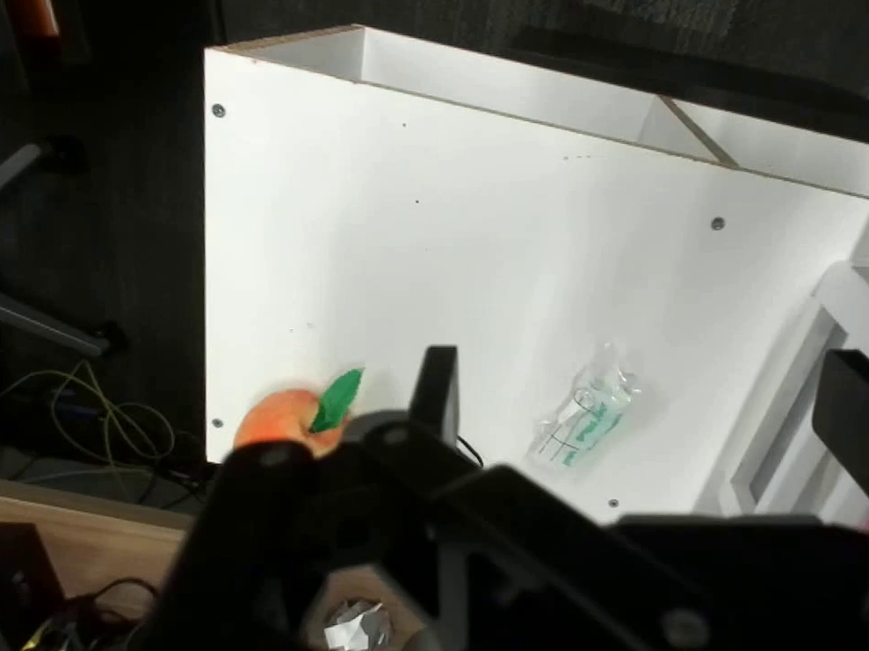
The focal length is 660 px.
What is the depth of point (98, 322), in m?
1.320
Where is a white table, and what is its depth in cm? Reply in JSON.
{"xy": [474, 227], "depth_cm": 39.4}
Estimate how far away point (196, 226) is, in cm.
123.2
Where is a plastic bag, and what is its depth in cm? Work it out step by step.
Position in the image: (588, 416)
Edges: (568, 399), (613, 429)
Apparent size = √((613 − 568)² + (429 − 399)²) = 54 px
Actual size ≈ 3.8 cm
Distance = focal length × actual size / apparent size = 660 × 3.8 / 54 = 46.4 cm
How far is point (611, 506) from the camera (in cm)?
47.8
